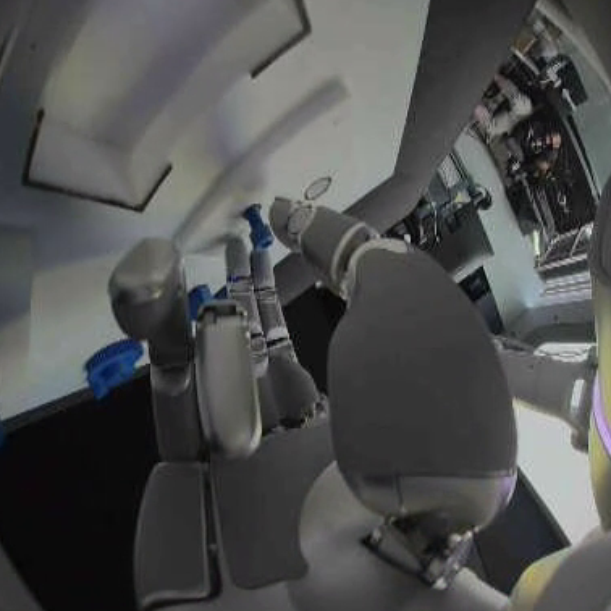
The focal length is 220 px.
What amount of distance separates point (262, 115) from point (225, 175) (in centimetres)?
2.9

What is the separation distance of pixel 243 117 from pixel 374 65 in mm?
66

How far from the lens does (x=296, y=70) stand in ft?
0.209

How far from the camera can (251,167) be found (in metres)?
0.095

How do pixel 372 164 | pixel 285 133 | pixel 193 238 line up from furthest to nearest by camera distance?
1. pixel 372 164
2. pixel 193 238
3. pixel 285 133

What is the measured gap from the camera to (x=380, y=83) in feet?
0.290

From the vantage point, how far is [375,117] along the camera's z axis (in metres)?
0.113

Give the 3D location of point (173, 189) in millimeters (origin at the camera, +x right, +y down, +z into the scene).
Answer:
(-58, -40, 81)

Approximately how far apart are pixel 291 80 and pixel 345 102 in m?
0.038

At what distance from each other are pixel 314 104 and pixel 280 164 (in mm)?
30

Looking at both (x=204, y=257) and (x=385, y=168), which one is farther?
(x=385, y=168)

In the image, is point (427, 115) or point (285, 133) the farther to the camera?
point (427, 115)

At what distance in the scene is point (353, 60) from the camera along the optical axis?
0.229 feet

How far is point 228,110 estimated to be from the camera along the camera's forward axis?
63 mm

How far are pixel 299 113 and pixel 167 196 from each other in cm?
6.6

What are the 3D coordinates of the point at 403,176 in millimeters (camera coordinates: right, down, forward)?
(129, -137, 252)

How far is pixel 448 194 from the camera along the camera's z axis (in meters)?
1.128

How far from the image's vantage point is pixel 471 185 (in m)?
1.059

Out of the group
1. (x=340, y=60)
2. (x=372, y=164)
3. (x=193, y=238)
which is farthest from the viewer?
(x=372, y=164)

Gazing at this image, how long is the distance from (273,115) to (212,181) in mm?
37

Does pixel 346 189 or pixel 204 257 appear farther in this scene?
pixel 346 189

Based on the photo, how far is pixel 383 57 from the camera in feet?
0.239

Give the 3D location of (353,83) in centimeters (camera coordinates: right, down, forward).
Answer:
(2.1, -8.5, 8.1)
